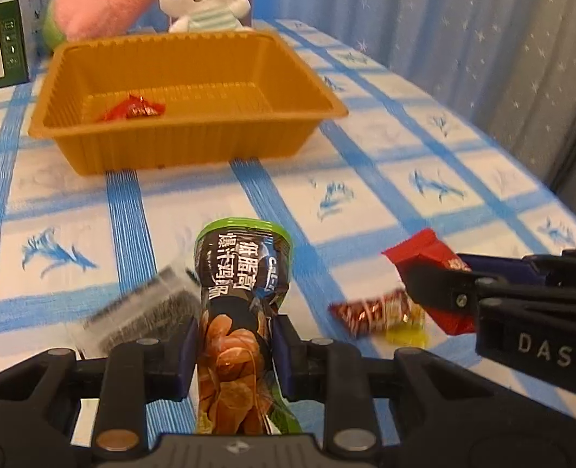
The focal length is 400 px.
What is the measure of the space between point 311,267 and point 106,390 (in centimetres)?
22.9

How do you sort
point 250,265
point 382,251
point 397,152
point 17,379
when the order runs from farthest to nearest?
point 397,152, point 382,251, point 250,265, point 17,379

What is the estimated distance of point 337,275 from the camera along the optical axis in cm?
29.2

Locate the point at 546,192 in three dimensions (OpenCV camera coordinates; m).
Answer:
(0.327, -0.048, 0.430)

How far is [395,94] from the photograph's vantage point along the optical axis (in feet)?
1.821

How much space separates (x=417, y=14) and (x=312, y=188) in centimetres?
70.3

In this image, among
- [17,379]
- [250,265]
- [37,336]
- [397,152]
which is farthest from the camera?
[397,152]

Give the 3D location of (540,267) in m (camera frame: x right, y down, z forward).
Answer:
(0.125, 0.017, 0.170)

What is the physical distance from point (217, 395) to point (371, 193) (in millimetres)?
280

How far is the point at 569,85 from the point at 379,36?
683 millimetres

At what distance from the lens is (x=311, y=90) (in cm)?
38.7

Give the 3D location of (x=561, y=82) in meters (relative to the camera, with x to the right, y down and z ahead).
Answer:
(0.876, -0.458, 0.990)

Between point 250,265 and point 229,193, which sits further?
point 229,193

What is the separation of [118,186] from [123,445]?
30.4cm

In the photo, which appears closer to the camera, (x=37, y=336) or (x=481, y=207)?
(x=37, y=336)

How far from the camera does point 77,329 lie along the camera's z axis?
0.666 ft

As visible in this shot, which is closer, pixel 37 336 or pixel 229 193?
pixel 37 336

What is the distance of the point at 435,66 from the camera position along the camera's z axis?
3.168 ft

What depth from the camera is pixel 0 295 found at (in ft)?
0.737

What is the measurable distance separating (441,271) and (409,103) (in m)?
0.434

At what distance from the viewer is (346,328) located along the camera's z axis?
0.258 m

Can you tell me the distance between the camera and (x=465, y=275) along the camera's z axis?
0.155 metres

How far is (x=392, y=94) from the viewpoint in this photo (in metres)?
0.550
